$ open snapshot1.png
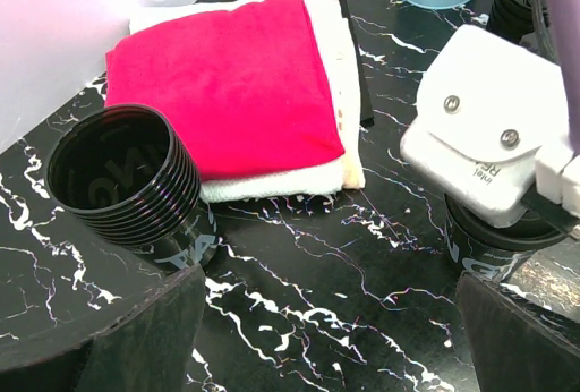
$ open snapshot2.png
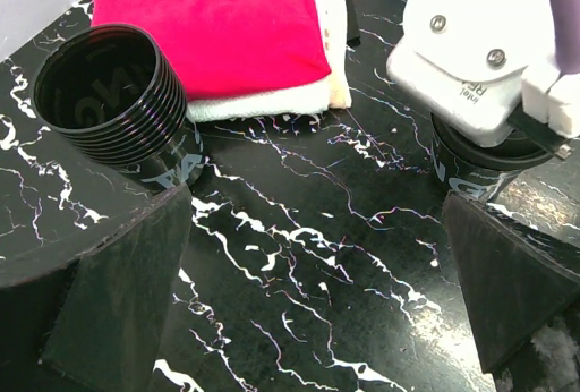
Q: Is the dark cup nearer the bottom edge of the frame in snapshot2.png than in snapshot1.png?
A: No.
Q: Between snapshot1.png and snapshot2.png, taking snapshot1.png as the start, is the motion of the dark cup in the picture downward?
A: No.
